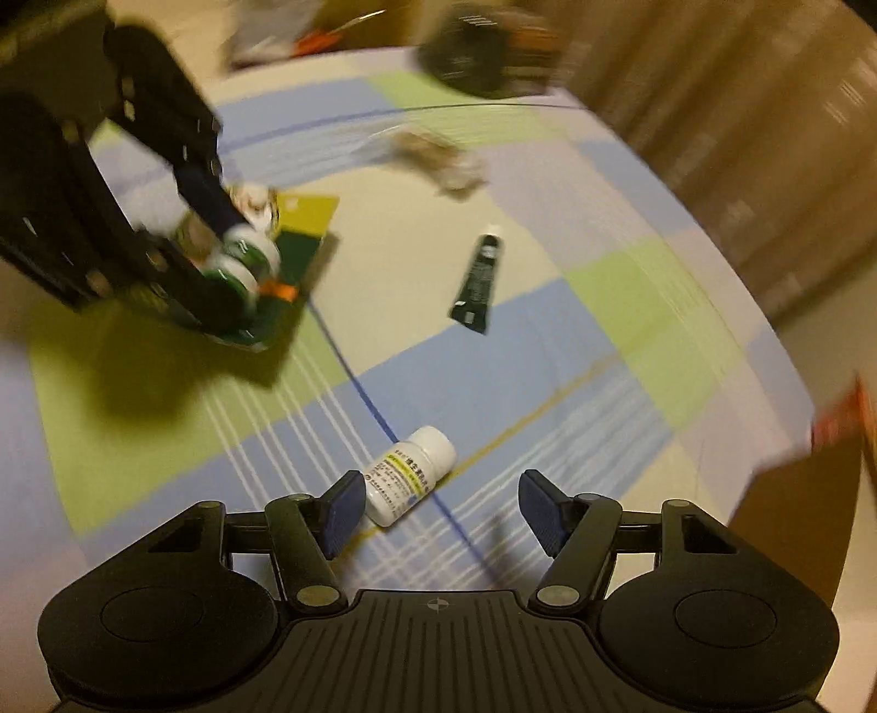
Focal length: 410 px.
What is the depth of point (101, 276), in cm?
9.2
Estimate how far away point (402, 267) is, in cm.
24.4
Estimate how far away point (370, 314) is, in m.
0.224
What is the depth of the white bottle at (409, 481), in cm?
17.8
